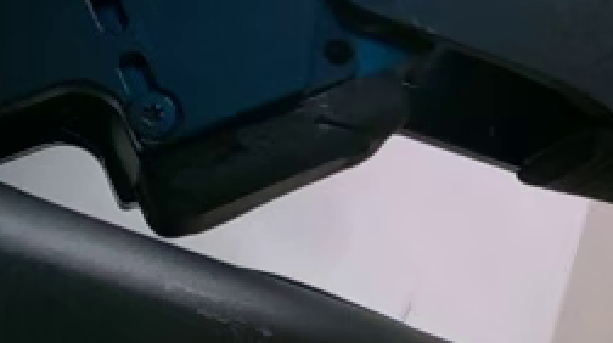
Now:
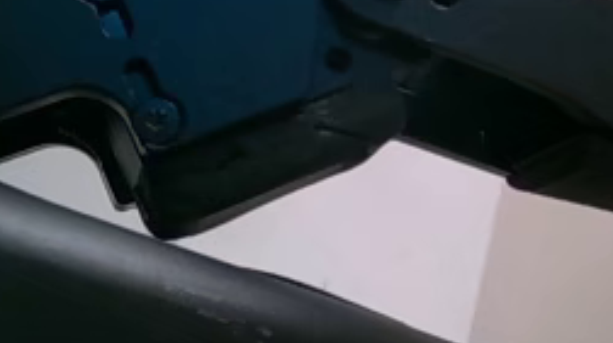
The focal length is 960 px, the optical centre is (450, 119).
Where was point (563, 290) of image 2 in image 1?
out of view
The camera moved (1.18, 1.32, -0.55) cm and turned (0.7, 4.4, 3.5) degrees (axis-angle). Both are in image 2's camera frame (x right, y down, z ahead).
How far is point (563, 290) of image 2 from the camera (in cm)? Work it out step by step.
In image 1: out of view, so can't triangulate
Estimated depth ≈ 67.2 cm
